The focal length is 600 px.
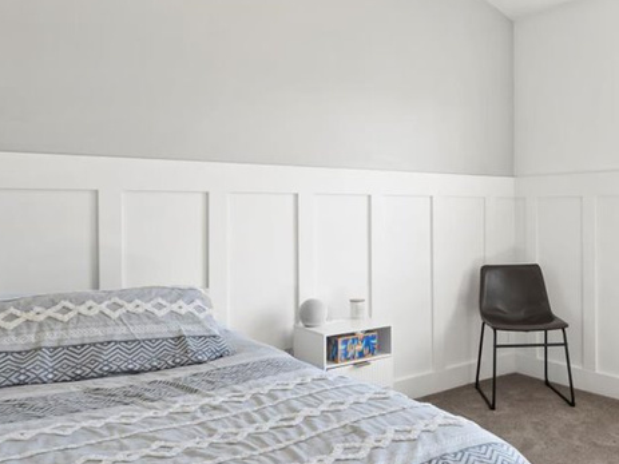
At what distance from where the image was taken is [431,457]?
131 centimetres

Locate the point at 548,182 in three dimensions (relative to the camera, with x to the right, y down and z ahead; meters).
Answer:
(1.60, -0.33, 3.78)

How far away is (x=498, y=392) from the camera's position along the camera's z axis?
11.9 ft

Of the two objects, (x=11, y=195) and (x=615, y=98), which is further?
(x=615, y=98)

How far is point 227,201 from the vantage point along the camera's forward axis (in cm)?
305

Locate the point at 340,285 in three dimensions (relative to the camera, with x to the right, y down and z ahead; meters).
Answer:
(0.19, 0.30, 3.37)

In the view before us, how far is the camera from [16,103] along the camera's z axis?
2.69m

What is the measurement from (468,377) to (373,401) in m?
2.42

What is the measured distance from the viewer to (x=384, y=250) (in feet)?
11.5

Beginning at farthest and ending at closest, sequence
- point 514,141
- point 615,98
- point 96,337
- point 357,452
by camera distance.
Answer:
point 514,141 → point 615,98 → point 96,337 → point 357,452

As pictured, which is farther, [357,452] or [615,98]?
[615,98]

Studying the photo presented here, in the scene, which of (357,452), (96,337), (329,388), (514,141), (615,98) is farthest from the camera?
(514,141)

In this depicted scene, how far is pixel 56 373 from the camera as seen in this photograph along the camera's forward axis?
6.97 ft

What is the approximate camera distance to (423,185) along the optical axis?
3.66m

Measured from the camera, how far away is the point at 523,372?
4006mm

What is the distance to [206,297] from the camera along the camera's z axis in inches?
103

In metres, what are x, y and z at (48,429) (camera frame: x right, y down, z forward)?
(-0.61, 0.48, 1.62)

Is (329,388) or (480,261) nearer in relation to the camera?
(329,388)

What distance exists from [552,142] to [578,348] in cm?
136

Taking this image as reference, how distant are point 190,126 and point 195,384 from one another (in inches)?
56.7

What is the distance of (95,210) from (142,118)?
0.46 m

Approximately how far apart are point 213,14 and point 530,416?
267 cm

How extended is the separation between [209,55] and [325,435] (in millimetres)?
2140
